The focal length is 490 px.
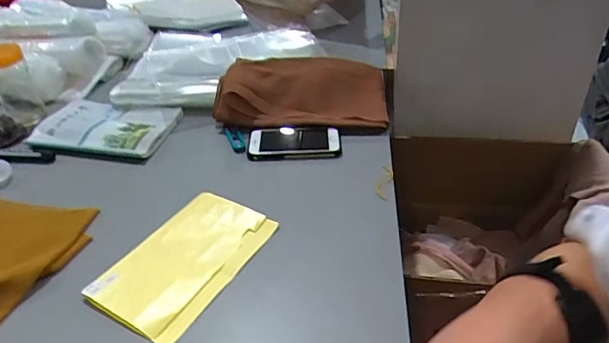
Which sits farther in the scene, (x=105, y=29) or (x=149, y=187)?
(x=105, y=29)

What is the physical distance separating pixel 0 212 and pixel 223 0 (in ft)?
1.984

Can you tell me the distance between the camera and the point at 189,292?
0.512 m

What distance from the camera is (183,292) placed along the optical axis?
51.0 cm

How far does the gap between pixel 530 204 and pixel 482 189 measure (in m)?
0.098

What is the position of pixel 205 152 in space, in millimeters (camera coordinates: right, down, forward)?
(-142, -27, 698)

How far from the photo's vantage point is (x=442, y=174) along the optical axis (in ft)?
3.286

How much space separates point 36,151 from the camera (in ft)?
2.319

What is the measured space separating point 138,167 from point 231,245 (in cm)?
20.9

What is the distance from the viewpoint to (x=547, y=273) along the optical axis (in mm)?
337

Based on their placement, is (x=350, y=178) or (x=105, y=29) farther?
(x=105, y=29)

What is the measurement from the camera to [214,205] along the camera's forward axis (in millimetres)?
617

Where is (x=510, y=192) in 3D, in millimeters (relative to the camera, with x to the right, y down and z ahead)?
(430, 44, 1020)

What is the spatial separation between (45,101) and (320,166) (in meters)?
0.477

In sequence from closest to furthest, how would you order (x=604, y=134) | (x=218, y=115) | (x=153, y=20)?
(x=218, y=115), (x=153, y=20), (x=604, y=134)

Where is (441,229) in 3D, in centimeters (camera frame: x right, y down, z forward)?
(28.6, 12.0, 102.3)

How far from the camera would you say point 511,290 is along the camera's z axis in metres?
0.331

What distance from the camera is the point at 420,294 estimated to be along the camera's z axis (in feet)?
2.218

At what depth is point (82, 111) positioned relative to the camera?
0.780 metres

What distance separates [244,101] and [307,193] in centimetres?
16.7

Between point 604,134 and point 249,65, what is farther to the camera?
point 604,134

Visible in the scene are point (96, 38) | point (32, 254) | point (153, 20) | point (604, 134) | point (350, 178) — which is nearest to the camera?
point (32, 254)

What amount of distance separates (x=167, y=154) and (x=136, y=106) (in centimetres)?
13.6
